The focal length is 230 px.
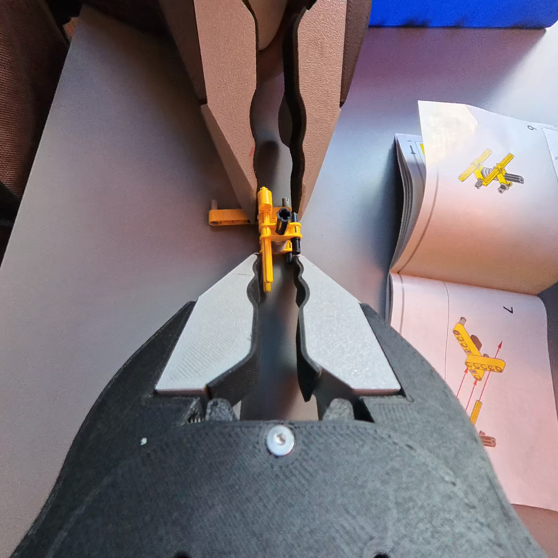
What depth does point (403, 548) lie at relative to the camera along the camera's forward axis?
37 mm

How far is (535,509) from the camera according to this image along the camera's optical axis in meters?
0.129

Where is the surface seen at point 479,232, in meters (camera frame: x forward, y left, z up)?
(0.133, -0.114, 0.026)

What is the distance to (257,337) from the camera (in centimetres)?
7.9

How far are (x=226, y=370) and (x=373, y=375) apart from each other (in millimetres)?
43

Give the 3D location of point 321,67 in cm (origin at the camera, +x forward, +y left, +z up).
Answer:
(11.5, -2.1, 10.4)

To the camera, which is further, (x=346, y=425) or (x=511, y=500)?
(x=511, y=500)

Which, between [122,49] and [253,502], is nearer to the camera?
[253,502]

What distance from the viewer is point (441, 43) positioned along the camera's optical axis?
0.213 m

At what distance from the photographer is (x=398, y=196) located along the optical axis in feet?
0.565

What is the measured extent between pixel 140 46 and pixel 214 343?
0.848ft

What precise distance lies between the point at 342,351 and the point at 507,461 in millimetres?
147

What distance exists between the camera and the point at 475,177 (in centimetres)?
13.2

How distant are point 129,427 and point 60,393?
116mm

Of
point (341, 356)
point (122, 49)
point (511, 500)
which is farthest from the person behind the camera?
point (122, 49)

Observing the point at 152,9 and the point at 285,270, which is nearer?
the point at 285,270

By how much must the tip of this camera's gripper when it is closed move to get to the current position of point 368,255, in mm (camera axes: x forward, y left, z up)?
(8, -62, 2)

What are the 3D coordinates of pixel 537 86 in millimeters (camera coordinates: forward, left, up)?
(207, -228, 170)

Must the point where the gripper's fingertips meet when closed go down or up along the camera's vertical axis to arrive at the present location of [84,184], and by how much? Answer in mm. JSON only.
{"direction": "up", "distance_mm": 51}

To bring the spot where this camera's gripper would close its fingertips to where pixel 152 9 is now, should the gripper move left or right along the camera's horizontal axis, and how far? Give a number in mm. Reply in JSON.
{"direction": "left", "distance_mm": 96}

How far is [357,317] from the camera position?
8.8 centimetres

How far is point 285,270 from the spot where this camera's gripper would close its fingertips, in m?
0.010

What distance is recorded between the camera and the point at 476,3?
0.199m

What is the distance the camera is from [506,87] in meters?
0.205

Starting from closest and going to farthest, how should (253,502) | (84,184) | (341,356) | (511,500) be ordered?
(253,502), (341,356), (511,500), (84,184)

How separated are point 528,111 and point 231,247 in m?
0.277

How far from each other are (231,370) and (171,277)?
0.101m
